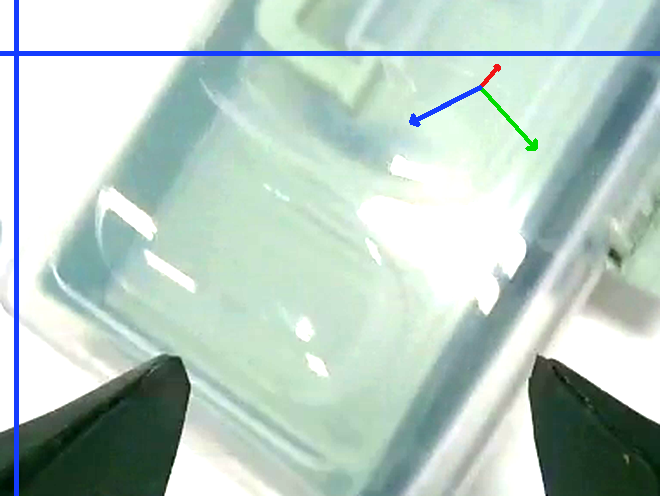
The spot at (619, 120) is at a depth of 23.4cm.
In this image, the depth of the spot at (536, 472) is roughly 40.0cm.
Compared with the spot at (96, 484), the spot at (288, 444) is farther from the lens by 14.1cm.
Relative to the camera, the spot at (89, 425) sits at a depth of 10.3cm.
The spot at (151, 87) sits 29.6cm from the camera.
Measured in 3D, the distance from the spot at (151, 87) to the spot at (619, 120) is 18.8cm.
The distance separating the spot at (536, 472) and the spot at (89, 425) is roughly 35.6cm.
